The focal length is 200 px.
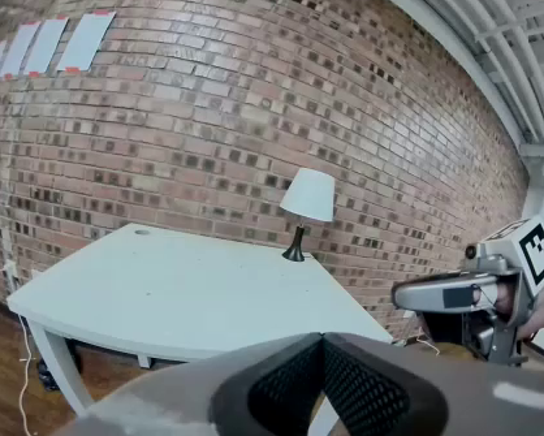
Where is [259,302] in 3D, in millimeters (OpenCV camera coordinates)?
(-34, 199, 446)

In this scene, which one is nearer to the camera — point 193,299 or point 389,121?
point 193,299

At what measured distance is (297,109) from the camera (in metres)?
0.807

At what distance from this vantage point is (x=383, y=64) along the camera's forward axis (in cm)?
77.2

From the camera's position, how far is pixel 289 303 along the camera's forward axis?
0.453 m

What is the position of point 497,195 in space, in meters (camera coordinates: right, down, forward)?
(1.754, -0.229, 0.929)

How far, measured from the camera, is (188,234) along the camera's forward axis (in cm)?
87.5

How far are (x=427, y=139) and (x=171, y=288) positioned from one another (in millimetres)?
1314

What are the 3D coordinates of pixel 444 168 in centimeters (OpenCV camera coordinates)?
(99.9, -32.3, 87.5)

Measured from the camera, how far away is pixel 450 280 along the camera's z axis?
0.128 m

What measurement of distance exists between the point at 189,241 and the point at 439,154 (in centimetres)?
137.2

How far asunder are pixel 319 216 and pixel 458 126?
114.1 centimetres

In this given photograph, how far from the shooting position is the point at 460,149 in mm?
857

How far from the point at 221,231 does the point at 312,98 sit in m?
0.712

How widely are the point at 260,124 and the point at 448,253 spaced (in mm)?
1382

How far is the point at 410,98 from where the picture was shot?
0.804 m

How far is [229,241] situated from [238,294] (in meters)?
0.423

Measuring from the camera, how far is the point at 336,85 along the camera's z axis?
0.791 m

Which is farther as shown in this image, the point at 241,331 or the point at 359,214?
the point at 359,214

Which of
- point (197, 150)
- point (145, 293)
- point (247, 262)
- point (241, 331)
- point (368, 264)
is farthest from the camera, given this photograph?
point (368, 264)

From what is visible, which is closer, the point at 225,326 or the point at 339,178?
the point at 225,326

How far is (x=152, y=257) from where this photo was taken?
60.1 cm

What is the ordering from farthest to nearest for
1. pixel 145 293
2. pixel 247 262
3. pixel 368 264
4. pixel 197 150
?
pixel 368 264 → pixel 197 150 → pixel 247 262 → pixel 145 293
